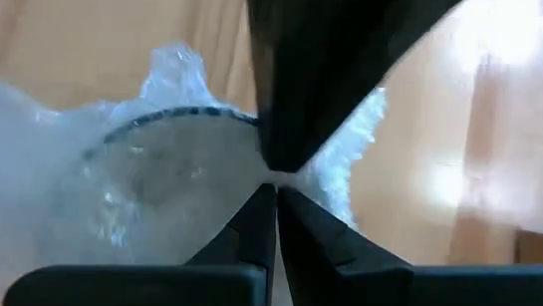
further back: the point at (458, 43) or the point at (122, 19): the point at (458, 43)
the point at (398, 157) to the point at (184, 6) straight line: 0.150 m
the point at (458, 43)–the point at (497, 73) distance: 0.037 m
